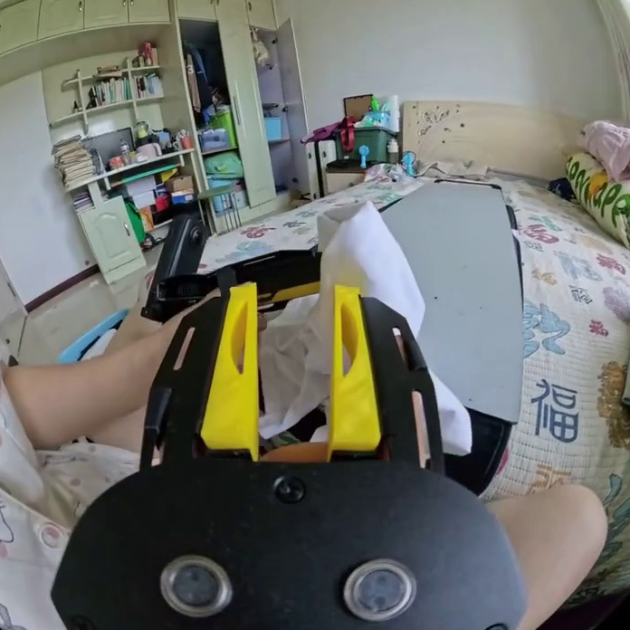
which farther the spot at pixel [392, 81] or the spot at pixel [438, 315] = the spot at pixel [392, 81]
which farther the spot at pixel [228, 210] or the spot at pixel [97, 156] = the spot at pixel [228, 210]
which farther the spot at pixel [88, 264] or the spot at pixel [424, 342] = the spot at pixel [88, 264]
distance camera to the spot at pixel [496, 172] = 2.06 m
